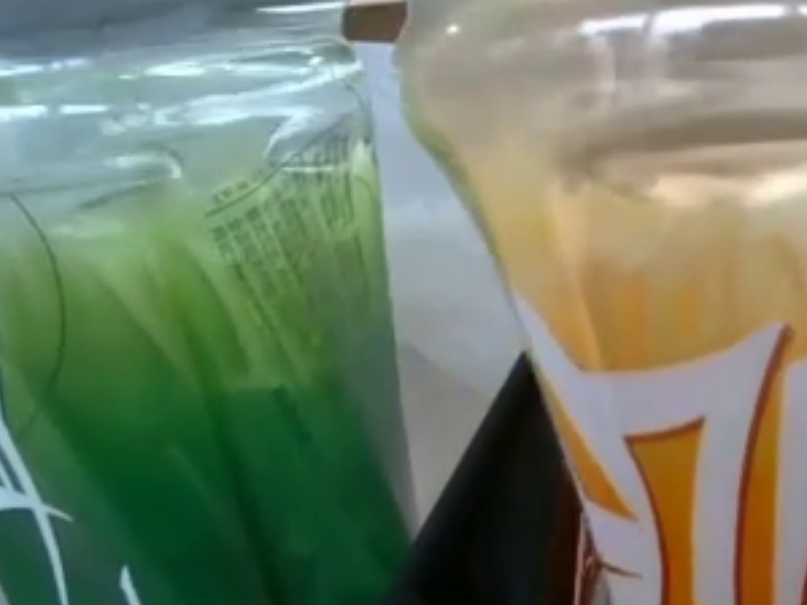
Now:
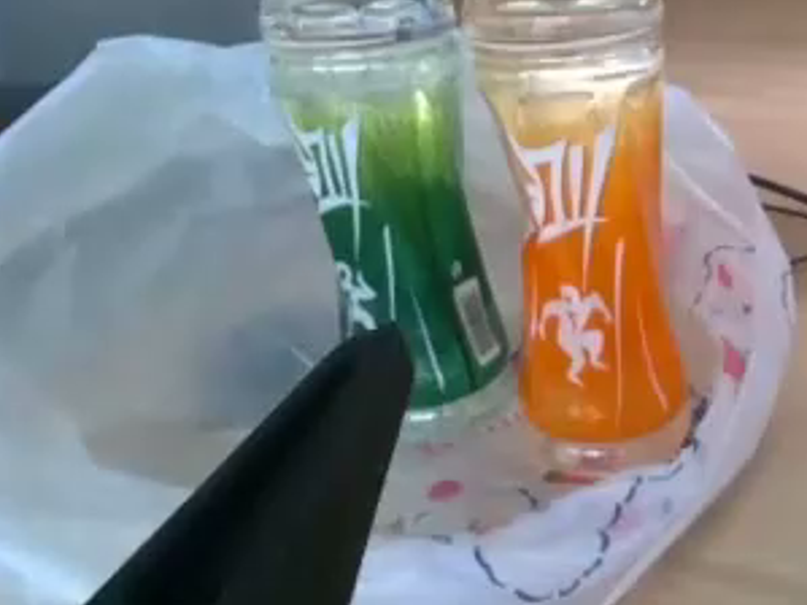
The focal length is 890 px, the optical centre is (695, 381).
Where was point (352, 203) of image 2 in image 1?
[30, 508]
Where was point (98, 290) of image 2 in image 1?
out of view
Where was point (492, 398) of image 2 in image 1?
out of view
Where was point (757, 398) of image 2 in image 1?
out of view
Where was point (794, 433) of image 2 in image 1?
out of view
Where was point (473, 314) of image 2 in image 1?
out of view
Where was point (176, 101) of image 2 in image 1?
out of view
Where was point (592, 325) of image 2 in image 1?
out of view
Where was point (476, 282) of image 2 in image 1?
out of view
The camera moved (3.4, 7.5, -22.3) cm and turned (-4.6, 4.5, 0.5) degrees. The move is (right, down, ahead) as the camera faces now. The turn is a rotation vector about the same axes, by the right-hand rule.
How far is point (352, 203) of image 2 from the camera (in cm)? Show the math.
In image 1: (30, 508)
Lens distortion: small
Without the rotation = (30, 508) rotated by (4.6, -4.5, -0.5) degrees = (-78, 448)
Shift in x = -78 - 352 = -430 px
Pixels from centre = -78 - 695 = -773 px
Depth = (focal length × move right - pixels from centre × move ahead) / shift = (890 × 3.4 - (-773) × (-22.3)) / (-430) = (3026 - 17237.9) / (-430) = -14211.9 / (-430) = 33.1 cm
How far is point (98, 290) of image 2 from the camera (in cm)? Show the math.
In image 1: out of view, so can't triangulate
Estimated depth ≈ 33.7 cm
